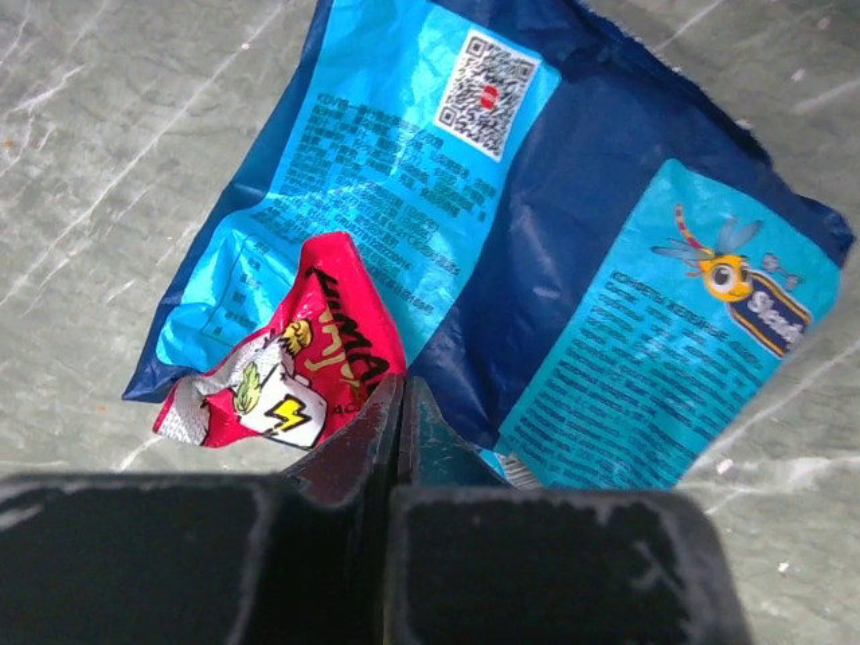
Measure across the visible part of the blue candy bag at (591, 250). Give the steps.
Physical size ≈ 19.0 cm
Edges: (236, 174), (833, 303)
Size in pixels = sqrt((833 - 236)^2 + (303 - 174)^2) = 611 px
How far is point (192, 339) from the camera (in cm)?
16.3
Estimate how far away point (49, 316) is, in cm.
24.8
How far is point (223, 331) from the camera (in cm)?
16.8
